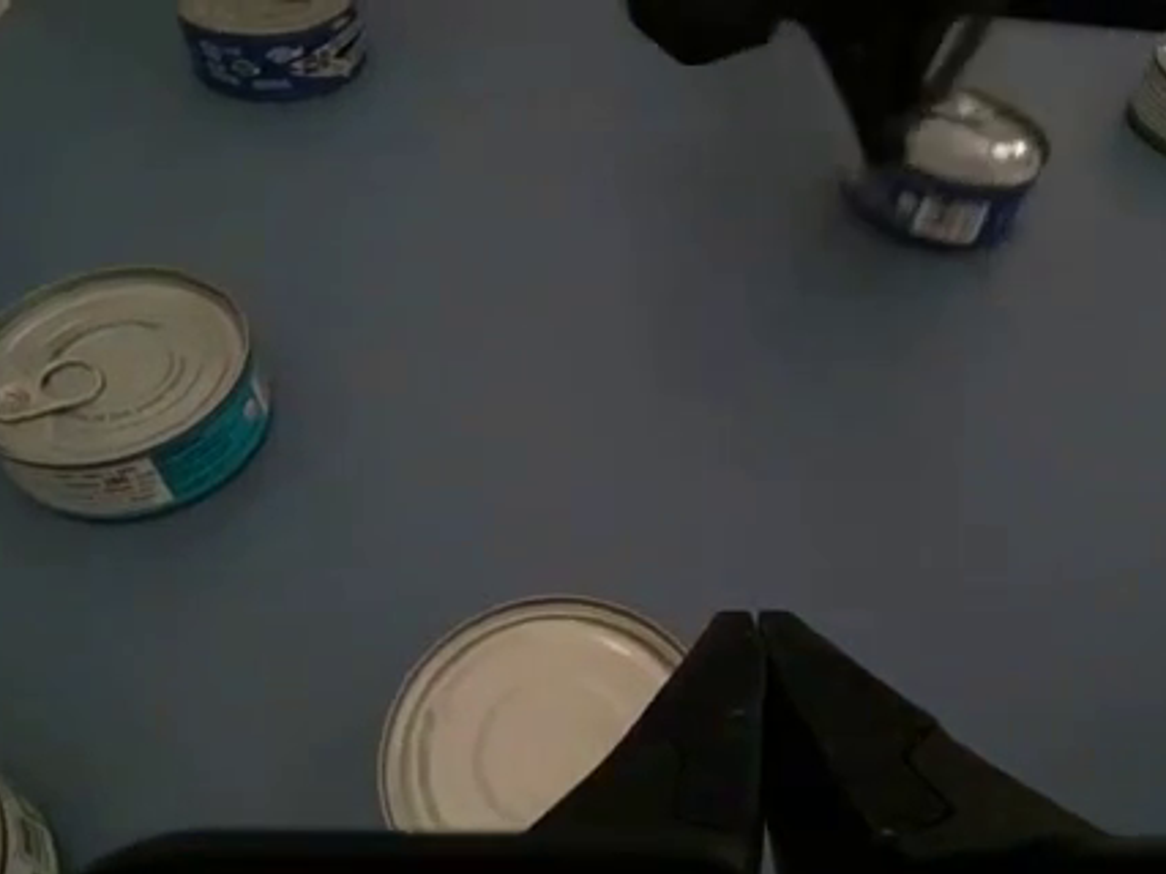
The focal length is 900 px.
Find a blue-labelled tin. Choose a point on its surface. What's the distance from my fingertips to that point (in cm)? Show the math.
Where the fingertips would meet: at (752, 649), depth: about 10.9 cm
Blue-labelled tin: at (279, 50), depth: about 40.5 cm
Ahead = object depth - fingertip depth = 40.5 - 10.9 = 29.6 cm
Right of the fingertips: about -18.7 cm
Down from the fingertips: about -22.3 cm
Distance = sqrt(ahead^2 + right^2 + down^2) = sqrt(29.6^2 + (-18.7)^2 + (-22.3)^2) = 41.5 cm
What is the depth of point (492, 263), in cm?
36.7
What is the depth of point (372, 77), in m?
0.438
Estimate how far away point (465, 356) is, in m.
0.337
